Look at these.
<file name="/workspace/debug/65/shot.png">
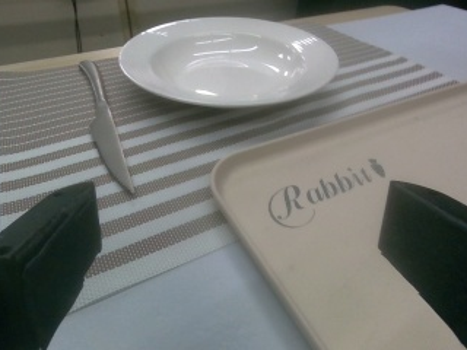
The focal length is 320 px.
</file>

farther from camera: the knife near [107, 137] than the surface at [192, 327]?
Yes
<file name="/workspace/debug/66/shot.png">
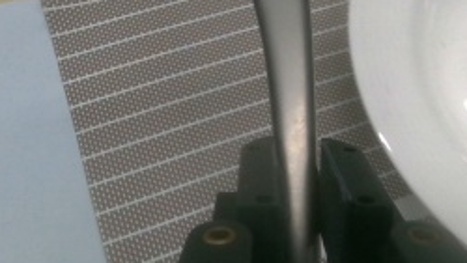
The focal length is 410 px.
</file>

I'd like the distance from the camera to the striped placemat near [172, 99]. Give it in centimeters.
Around 18.7 cm.
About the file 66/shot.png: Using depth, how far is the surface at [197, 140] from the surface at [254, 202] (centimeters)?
10.5 cm
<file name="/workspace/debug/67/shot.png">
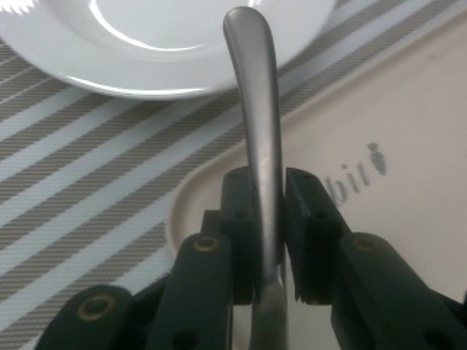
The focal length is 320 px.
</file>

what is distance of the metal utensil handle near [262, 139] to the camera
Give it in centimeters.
It's about 9.3 cm away.
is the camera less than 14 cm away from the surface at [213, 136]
No
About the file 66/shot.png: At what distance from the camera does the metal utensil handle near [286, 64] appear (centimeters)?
Its depth is about 9.6 cm.
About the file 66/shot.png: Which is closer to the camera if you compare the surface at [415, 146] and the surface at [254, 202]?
The surface at [254, 202], it seems.
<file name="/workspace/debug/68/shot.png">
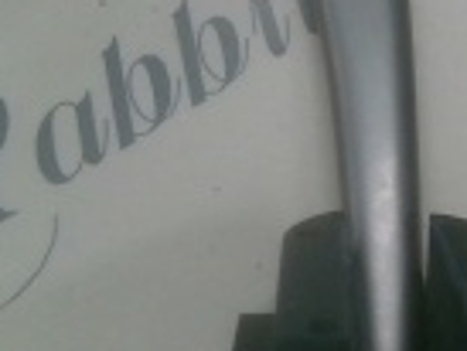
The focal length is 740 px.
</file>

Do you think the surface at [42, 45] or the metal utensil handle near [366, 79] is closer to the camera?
The metal utensil handle near [366, 79] is the nearer one.
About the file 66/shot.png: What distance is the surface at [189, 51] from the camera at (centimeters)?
It's about 19.5 cm away.
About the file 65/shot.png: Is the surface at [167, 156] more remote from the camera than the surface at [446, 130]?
No
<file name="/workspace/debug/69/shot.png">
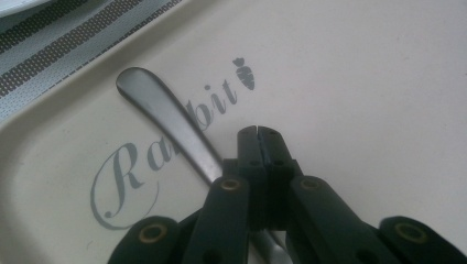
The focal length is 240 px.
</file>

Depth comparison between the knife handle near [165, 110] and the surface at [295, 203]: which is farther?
the knife handle near [165, 110]
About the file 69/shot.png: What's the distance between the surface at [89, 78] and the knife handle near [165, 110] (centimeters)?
Around 3.9 cm.
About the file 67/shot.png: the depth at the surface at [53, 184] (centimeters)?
About 16.9 cm from the camera.
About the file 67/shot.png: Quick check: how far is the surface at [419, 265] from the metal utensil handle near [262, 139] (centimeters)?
~13.0 cm
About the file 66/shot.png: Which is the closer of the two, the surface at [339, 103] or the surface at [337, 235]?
The surface at [337, 235] is closest.
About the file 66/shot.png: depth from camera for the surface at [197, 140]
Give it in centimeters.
The camera is 18.1 cm from the surface at [197, 140].
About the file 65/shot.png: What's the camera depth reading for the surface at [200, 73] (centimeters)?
I'd estimate 33.6 cm.
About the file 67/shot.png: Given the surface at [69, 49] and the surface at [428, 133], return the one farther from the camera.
The more distant is the surface at [428, 133].
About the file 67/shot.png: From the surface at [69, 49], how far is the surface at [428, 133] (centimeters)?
Somewhere around 21.0 cm.
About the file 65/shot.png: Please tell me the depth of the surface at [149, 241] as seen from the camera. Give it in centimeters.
It's roughly 18.3 cm from the lens.
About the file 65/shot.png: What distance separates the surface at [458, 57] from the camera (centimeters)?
Its depth is about 41.5 cm.
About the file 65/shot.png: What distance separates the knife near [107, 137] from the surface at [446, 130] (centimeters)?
Around 28.4 cm.
